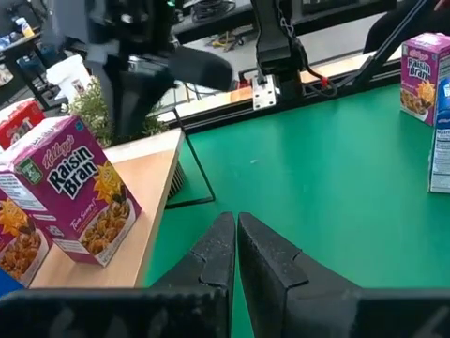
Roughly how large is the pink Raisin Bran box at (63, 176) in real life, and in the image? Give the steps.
True size ≈ 12.6 cm
Edges: (23, 136), (123, 237)
Size in the image = sqrt((123 - 23)^2 + (237 - 136)^2) = 142 px
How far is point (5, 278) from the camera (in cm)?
21.2
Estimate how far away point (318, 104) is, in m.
0.63
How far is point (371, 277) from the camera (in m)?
0.33
